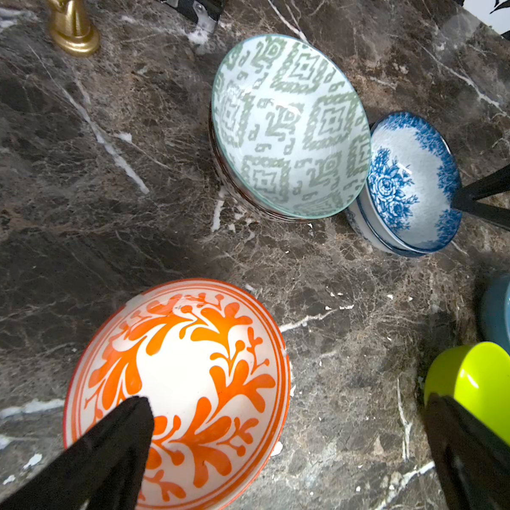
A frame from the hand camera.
Q1. Check which is nearer my gripper tips — the blue-floral bowl at pixel [412, 183] or the orange-patterned bowl at pixel [189, 347]. Use a full sentence.
A1. Out of the blue-floral bowl at pixel [412, 183] and the orange-patterned bowl at pixel [189, 347], the TCP is closer to the orange-patterned bowl.

Q2. Should the hand be moved left or right to match up with the small gold chess knight at pixel [72, 30]? Use a full sentence.
A2. Relative to my fingers, the small gold chess knight at pixel [72, 30] is on my left.

Q3. Sideways adjustment for the pale patterned bowl at pixel [291, 126]? Use a full sentence.
A3. The left/right displacement of the pale patterned bowl at pixel [291, 126] relative to the tool tip is 0.3 centimeters to the right.

Q4. What distance is the pale patterned bowl at pixel [291, 126] from the camera at? Use a full sentence.
A4. The pale patterned bowl at pixel [291, 126] sits 23.5 centimeters from the camera.

Q5. Camera-to-small gold chess knight at pixel [72, 30] range? Use a full sentence.
A5. The small gold chess knight at pixel [72, 30] is at a depth of 18.7 centimeters.

